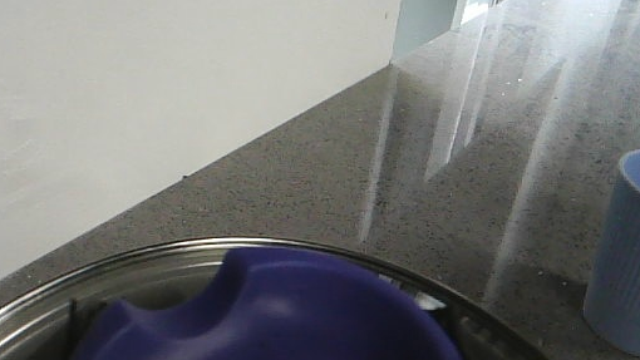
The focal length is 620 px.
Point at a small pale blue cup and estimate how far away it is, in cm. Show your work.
Location: (625, 309)
Opposite edges: (626, 154), (626, 350)
Span in pixels = 350 - 154 = 196 px
Actual span ≈ 11.7 cm
Depth = focal length · actual span / span in pixels = 620 · 11.7 / 196 = 37.0 cm
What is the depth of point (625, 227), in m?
0.348
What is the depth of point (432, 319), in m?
0.110
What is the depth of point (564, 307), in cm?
40.8
